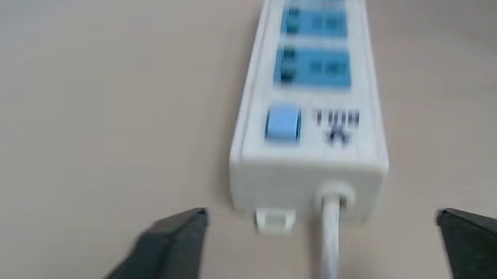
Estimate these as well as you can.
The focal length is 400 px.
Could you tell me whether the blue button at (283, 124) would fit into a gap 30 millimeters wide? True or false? True.
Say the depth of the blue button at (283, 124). About 144 millimeters.
